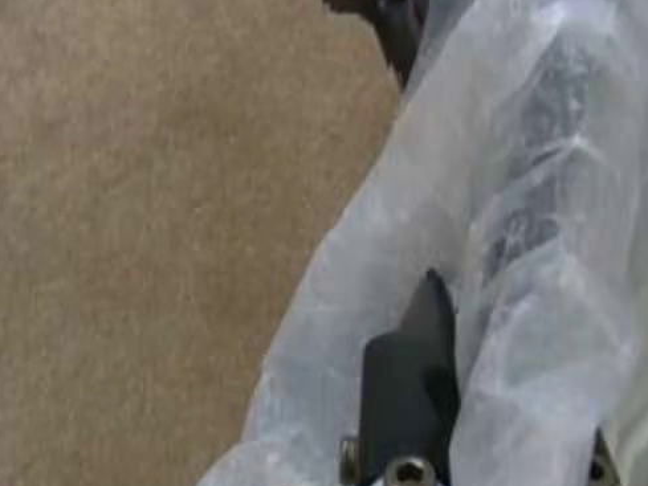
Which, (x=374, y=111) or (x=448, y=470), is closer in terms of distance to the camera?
(x=448, y=470)

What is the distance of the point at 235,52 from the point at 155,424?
217 mm

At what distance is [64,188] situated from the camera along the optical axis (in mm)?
473

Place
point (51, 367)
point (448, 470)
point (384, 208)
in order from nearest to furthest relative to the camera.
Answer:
point (448, 470) → point (384, 208) → point (51, 367)

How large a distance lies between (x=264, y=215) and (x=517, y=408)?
0.38 meters

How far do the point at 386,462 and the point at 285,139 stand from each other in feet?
1.27

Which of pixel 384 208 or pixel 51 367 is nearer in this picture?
pixel 384 208

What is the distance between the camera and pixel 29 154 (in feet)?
1.58

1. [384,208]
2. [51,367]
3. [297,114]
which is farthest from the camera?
[297,114]

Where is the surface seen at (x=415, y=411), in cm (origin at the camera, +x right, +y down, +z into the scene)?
(1.7, 2.3, 11.6)

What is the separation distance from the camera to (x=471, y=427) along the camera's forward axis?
0.336 ft

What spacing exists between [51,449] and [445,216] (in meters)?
0.35

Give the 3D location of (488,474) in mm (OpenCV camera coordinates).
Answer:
(26, 28, 98)

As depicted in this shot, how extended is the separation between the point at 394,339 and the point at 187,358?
327 mm

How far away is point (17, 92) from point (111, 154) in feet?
0.26

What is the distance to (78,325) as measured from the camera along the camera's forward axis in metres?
0.44

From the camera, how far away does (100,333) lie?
44.1cm

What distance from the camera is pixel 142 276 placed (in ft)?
1.49

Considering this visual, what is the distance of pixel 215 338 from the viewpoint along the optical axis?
440 mm

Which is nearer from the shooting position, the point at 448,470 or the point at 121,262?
the point at 448,470

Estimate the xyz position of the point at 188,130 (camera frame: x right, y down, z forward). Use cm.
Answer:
(-9.5, -5.9, 48.8)

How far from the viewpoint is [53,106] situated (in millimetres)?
493

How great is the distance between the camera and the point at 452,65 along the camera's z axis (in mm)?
145
